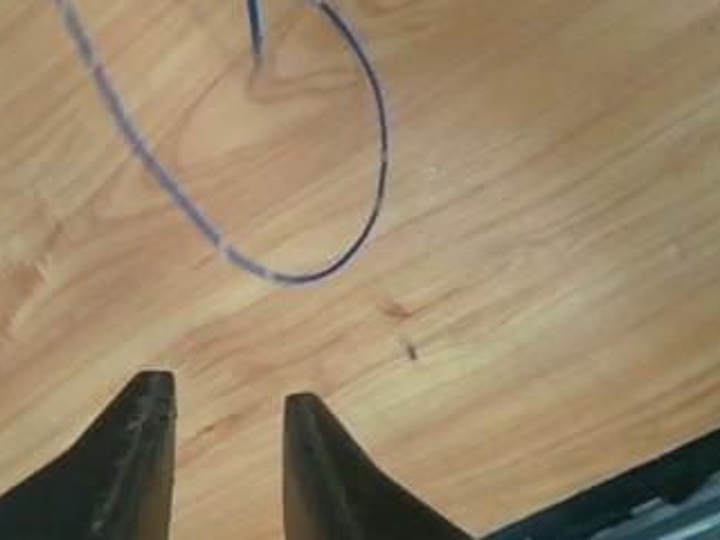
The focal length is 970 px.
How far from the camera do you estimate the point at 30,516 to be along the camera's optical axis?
0.087 meters

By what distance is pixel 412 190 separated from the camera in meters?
0.287

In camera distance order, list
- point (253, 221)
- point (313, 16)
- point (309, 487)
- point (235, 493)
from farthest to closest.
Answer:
point (235, 493), point (253, 221), point (313, 16), point (309, 487)

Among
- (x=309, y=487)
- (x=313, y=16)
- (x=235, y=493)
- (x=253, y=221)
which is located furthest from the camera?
(x=235, y=493)

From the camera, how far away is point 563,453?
0.323 metres

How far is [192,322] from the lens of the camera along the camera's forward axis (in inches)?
12.17

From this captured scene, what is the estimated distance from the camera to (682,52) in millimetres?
268

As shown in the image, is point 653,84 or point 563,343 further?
point 563,343

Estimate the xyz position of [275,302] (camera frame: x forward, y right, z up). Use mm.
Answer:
(305, -27, -10)

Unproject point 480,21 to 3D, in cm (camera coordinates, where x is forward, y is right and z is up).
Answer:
(26.6, 3.1, 6.6)

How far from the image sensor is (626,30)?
26.6 centimetres

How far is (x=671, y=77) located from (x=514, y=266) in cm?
6.7

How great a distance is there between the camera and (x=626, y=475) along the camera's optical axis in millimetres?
328

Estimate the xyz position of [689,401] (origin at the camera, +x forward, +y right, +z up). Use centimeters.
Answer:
(31.3, 10.0, -4.1)

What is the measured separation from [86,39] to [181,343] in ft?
0.330

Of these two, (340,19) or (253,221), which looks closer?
(340,19)

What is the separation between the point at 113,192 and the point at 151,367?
0.204ft

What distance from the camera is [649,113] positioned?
0.904ft

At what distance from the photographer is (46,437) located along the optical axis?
33.1 centimetres

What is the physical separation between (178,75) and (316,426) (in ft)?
0.582

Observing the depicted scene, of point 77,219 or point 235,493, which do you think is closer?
point 77,219

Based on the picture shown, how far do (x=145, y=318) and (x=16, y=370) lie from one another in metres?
0.052

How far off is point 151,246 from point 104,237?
0.050 ft
